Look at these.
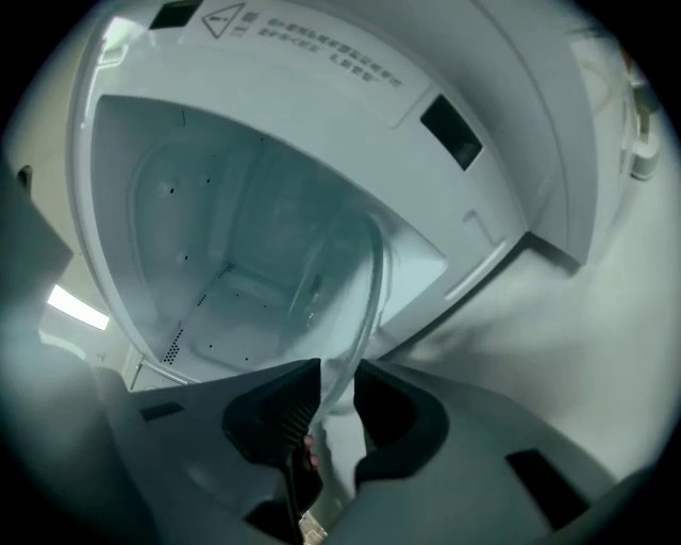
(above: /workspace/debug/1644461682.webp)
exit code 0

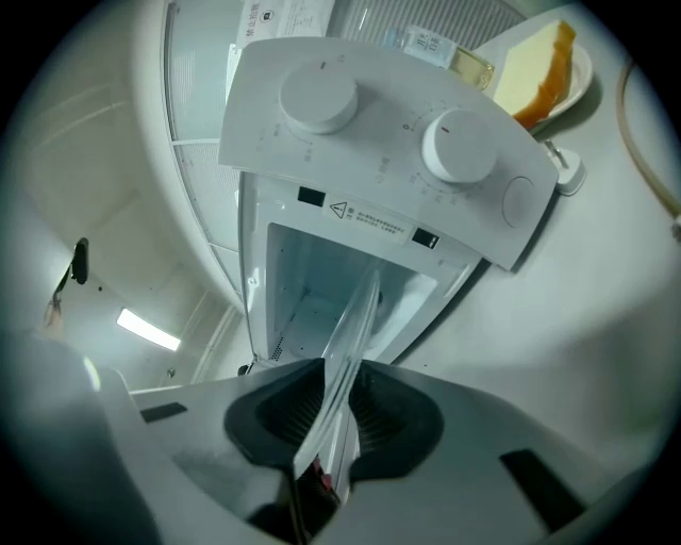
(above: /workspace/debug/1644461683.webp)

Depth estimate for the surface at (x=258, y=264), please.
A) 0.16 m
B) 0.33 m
A
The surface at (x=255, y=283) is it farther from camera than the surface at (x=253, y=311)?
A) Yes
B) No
B
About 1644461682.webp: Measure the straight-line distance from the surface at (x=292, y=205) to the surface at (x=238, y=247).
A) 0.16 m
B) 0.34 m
A
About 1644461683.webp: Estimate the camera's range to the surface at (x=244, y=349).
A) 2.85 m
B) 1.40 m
A
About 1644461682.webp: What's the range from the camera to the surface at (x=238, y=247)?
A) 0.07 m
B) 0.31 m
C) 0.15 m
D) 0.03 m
B
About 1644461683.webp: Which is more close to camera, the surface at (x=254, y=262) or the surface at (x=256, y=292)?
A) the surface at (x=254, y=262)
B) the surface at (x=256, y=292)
A
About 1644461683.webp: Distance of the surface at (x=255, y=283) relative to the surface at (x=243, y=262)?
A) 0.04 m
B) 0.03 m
B
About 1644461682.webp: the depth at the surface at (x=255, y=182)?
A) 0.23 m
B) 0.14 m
A
